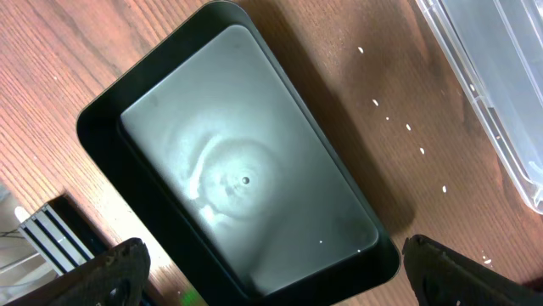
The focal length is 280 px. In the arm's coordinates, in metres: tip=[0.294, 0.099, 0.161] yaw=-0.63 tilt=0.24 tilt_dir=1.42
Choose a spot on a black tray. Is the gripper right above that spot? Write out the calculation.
Black tray: pixel (204, 141)
Going straight down, the gripper lands at: (293, 146)
Offset right in the picture ≈ -0.086 m
Offset up in the picture ≈ 0.001 m
Picture right, in the arm's axes = (cos(yaw), sin(yaw)) = (cos(-0.63), sin(-0.63)) = (0.808, -0.589)
Picture up, in the arm's axes = (-sin(yaw), cos(yaw)) = (0.589, 0.808)
Move = offset right × picture right + offset up × picture up = -0.086 × (0.808, -0.589) + 0.001 × (0.589, 0.808) = (-0.069, 0.051) m
Goal = tip + move = (0.294, 0.099) + (-0.069, 0.051) = (0.225, 0.150) m
Distance to move = √((-0.069)² + 0.051²) = 0.086 m
Lined up (within 0.02 m)? 0.086 ≥ 0.02, so no
